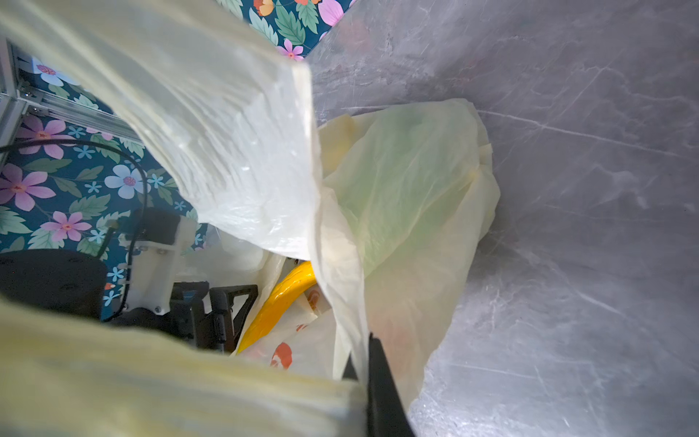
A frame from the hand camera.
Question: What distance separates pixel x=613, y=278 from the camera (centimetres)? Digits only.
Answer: 15.8

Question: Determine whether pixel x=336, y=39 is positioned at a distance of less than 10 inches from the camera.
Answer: No

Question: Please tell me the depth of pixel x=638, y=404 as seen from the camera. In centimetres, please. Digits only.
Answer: 14.2

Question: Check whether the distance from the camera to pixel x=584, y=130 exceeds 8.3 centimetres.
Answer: Yes

